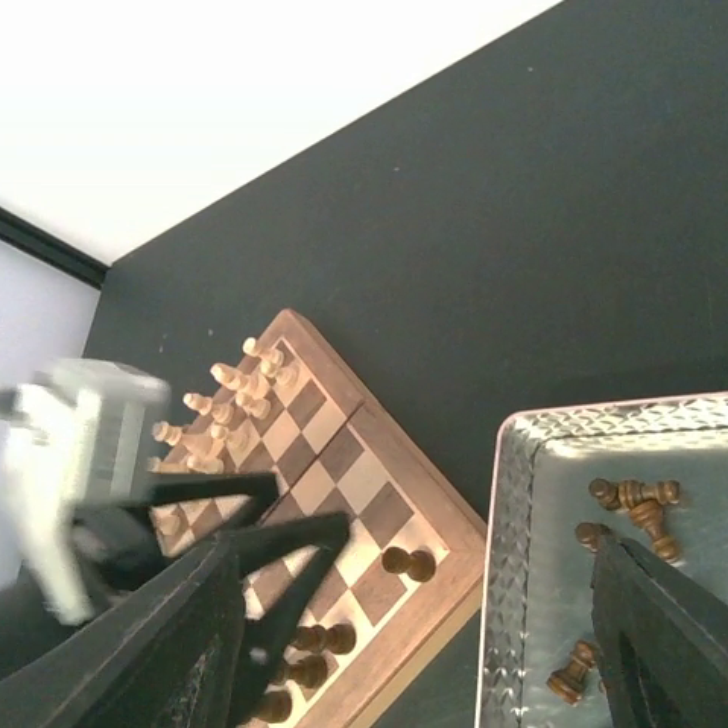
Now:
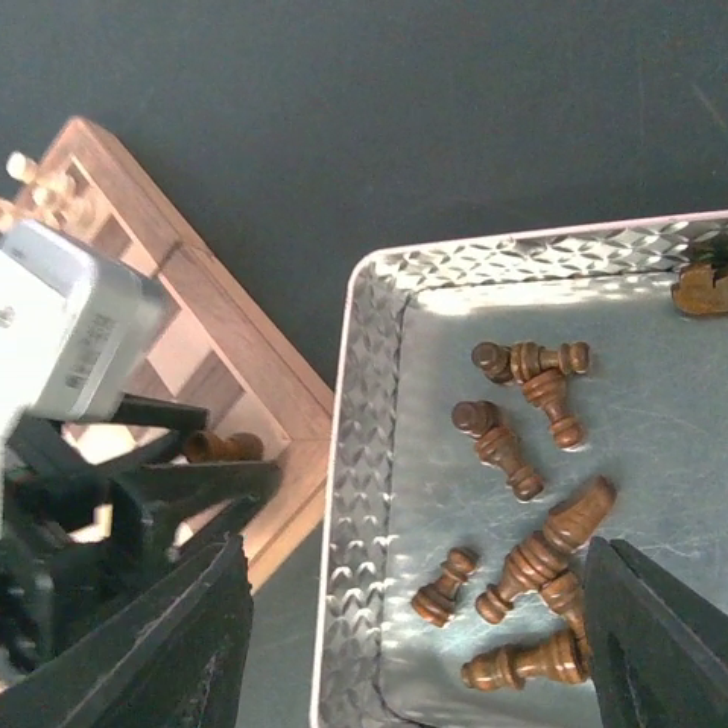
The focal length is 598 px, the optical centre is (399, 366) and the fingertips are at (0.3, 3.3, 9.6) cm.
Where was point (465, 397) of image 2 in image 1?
[585, 519]
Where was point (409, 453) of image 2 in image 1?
[541, 565]
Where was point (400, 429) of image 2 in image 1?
[533, 546]
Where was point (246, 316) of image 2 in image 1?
[415, 457]
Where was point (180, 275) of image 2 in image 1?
[363, 425]
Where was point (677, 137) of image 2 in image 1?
out of view
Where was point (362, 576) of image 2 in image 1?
[507, 659]
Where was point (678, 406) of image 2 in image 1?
out of view
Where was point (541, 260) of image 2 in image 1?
[639, 419]
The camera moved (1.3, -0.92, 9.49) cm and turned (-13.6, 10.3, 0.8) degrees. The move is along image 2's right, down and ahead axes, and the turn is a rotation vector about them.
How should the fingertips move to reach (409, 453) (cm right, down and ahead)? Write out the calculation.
Same point in image 1: (541, 565)
Lens distortion: small
Corrected for the turn = (541, 565) rotated by (13.6, -10.3, -0.8) degrees = (428, 412)
Shift in y = 412 − 453 = -41 px
Pixels from centre = 412 − 366 = 46 px
Depth = (focal length × move down − pixels from centre × move ahead) / shift = (598 × (-0.92) − 46 × 9.49) / (-41) = (-550.16 − 436.54) / (-41) = -986.7 / (-41) = 24.1 cm
Right of the camera = (x − centre x) × depth / focal length = (409 − 399) × 24.1 / 598 = 0.4 cm
Down from the camera = (y − centre y) × depth / focal length = (453 − 366) × 24.1 / 598 = 3.5 cm
Offset = (right, down, depth) − fingertips = (0.4, 3.5, 24.1) − (0.3, 3.3, 9.6) = (0.1, 0.2, 14.5) cm
If I closed now, would that point be between the fingertips? no
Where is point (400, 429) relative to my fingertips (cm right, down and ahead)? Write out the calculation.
Same point in image 1: (533, 546)
Lens distortion: small
Corrected for the turn = (533, 546) rotated by (13.6, -10.3, -0.8) degrees = (421, 395)
Shift in y = 395 − 429 = -34 px
Pixels from centre = 395 − 366 = 29 px
Depth = (focal length × move down − pixels from centre × move ahead) / shift = (598 × (-0.92) − 29 × 9.49) / (-34) = (-550.16 − 275.21) / (-34) = -825.37 / (-34) = 24.3 cm
Right of the camera = (x − centre x) × depth / focal length = (400 − 399) × 24.3 / 598 = 0.0 cm
Down from the camera = (y − centre y) × depth / focal length = (429 − 366) × 24.3 / 598 = 2.6 cm
Offset = (right, down, depth) − fingertips = (0.0, 2.6, 24.3) − (0.3, 3.3, 9.6) = (-0.3, -0.7, 14.7) cm
If I closed now, would that point be between the fingertips? no
